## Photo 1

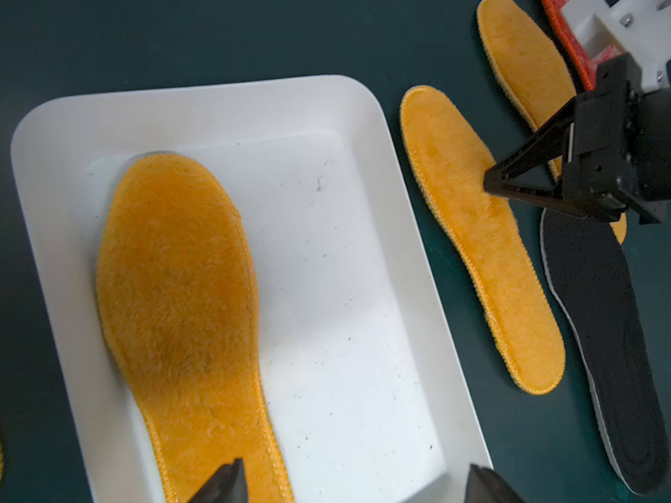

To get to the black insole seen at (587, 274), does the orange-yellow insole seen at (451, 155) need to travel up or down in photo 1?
down
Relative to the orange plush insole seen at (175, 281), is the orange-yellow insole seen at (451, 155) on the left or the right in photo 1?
right
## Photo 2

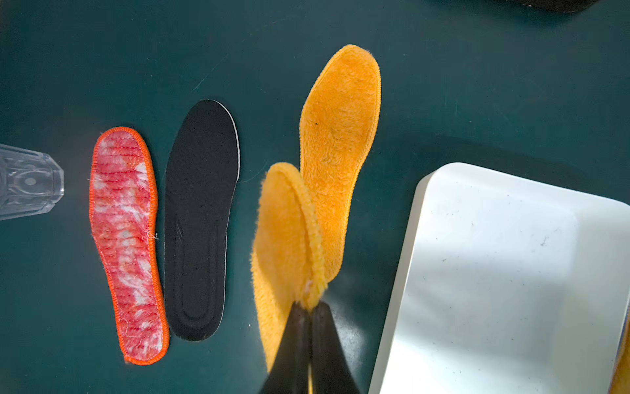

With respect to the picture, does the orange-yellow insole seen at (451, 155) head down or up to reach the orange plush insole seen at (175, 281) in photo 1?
down
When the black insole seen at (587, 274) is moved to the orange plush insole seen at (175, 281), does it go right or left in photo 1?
left
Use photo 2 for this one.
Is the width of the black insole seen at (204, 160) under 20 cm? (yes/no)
yes
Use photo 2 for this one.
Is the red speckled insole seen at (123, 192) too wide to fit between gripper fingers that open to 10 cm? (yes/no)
no
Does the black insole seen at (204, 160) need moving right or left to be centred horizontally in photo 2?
right
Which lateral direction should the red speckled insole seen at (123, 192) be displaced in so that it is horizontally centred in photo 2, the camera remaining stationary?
right
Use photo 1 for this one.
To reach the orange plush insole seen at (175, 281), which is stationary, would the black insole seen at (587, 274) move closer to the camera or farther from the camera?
closer
